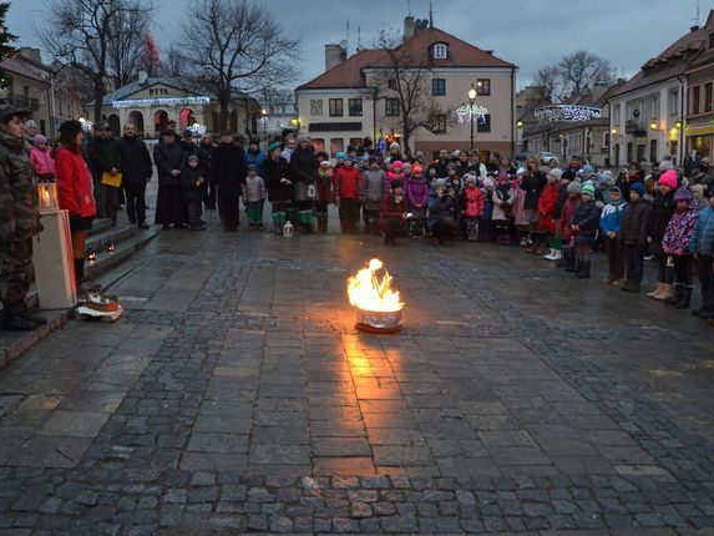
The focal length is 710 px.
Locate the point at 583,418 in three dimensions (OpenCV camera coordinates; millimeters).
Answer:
(1784, 1180, 5579)

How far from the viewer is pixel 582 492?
436 cm

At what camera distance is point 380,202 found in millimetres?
15674

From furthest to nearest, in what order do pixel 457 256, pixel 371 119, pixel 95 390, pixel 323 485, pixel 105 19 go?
1. pixel 371 119
2. pixel 105 19
3. pixel 457 256
4. pixel 95 390
5. pixel 323 485

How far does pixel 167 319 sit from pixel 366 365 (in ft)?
8.10

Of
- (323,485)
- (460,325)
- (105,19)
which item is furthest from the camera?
(105,19)

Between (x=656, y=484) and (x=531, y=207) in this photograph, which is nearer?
(x=656, y=484)

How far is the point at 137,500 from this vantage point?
4.03 m

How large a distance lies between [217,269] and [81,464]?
666cm

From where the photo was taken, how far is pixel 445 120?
58.5m

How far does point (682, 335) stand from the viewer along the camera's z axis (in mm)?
8372

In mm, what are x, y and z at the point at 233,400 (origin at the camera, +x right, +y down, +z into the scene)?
(-967, 1041, 5603)

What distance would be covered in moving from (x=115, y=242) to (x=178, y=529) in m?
8.90

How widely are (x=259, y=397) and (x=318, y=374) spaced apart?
774mm

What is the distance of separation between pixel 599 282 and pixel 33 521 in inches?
389

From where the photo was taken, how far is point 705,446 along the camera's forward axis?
5.13 m

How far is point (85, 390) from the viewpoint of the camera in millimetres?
5560

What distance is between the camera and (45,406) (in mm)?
5206

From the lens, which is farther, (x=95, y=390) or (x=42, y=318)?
(x=42, y=318)

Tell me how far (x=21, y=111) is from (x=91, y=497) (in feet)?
13.4

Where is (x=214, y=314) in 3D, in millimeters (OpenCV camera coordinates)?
(-1632, 537, 8210)

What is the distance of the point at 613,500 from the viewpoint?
4277 mm

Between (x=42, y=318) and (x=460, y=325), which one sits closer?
(x=42, y=318)
